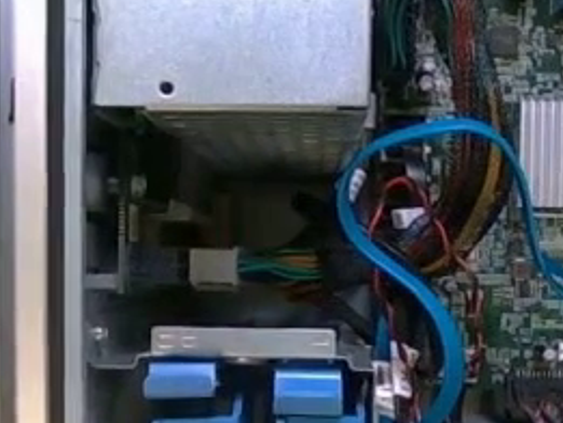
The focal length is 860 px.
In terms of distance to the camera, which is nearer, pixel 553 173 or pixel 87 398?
pixel 87 398

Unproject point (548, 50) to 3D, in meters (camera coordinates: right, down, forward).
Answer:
(0.103, -0.061, 0.340)

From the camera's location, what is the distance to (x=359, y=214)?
0.298 m

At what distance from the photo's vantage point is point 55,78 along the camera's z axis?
0.195 meters

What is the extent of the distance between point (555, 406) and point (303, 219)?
123 mm

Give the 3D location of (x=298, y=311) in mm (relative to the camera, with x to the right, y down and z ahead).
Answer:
(6, 36, 305)

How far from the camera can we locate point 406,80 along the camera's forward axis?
12.95 inches

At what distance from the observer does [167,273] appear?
220mm

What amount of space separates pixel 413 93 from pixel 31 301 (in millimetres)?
177

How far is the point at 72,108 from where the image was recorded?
19.4cm

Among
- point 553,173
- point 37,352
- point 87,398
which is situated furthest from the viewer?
point 37,352

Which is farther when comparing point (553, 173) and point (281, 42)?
point (553, 173)

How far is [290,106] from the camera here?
0.645 ft

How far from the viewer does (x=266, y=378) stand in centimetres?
21.3

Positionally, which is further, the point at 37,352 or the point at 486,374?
the point at 37,352

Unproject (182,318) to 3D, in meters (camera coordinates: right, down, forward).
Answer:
(-0.029, 0.032, 0.251)

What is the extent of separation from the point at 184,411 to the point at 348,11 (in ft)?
0.328

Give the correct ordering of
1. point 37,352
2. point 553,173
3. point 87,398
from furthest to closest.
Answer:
point 37,352 > point 553,173 > point 87,398

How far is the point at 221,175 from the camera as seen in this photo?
12.82 inches

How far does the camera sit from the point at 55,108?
0.639 ft

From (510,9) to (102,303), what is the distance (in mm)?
212

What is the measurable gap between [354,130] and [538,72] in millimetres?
145

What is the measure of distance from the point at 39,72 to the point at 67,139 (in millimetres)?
188
